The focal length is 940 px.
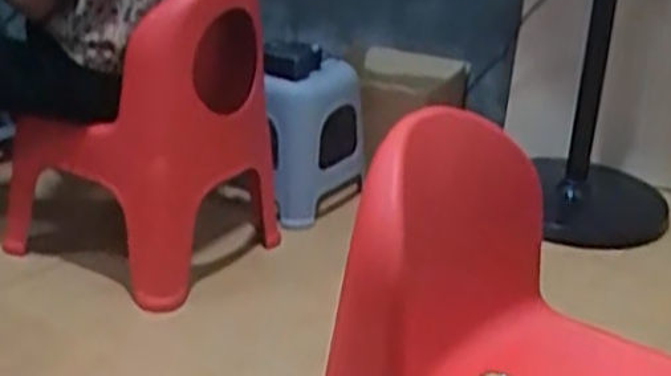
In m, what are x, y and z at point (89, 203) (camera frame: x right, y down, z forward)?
(-0.512, 0.032, 1.947)

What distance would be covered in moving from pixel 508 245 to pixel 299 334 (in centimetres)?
65.2

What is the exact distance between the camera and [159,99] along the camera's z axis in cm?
158.3

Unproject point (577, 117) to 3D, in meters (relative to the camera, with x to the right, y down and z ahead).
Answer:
(0.644, -0.189, 2.528)

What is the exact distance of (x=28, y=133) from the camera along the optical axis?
1.72 m

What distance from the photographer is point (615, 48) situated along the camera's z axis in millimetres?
2203

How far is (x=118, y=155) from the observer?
1.58 metres

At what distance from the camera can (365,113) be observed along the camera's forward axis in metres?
2.28

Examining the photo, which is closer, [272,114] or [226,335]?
[226,335]

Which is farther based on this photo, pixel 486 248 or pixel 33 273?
pixel 33 273

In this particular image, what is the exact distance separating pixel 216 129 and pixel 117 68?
196mm

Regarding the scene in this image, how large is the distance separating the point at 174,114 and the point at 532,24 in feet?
4.50

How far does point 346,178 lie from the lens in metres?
2.03

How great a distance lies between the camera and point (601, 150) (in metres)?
2.62

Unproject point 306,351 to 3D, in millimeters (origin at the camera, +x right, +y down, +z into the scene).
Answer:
(-47, 270, 1554)

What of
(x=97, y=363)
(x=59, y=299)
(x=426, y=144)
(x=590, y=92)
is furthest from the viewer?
(x=590, y=92)

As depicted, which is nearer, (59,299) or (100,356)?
(100,356)

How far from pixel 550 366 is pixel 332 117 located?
112.0 centimetres

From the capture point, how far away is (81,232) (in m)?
1.93

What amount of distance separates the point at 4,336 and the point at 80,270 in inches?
10.85

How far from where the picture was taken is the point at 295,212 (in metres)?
2.00

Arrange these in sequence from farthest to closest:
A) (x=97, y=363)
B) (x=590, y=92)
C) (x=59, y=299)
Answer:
1. (x=590, y=92)
2. (x=59, y=299)
3. (x=97, y=363)

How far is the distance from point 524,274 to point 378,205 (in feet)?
0.80
